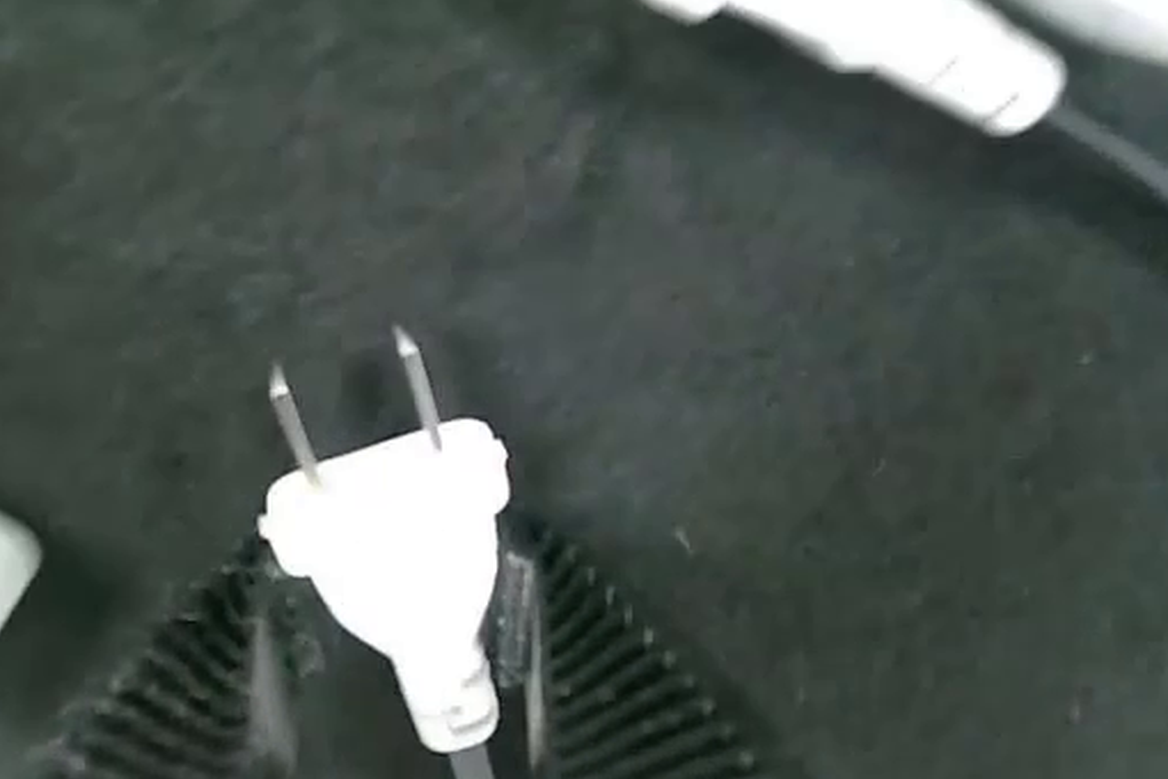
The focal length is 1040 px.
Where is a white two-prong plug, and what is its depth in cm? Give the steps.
Position in the image: (388, 523)
Edges: (261, 535), (494, 544)
Apparent span = √((494 − 261)² + (544 − 535)²) = 233 px
True span ≈ 2.6 cm
Depth = focal length × true span / apparent span = 1040 × 2.6 / 233 = 11.6 cm
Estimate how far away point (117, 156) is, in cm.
10.6
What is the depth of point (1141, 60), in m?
0.11
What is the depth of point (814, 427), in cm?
12.4
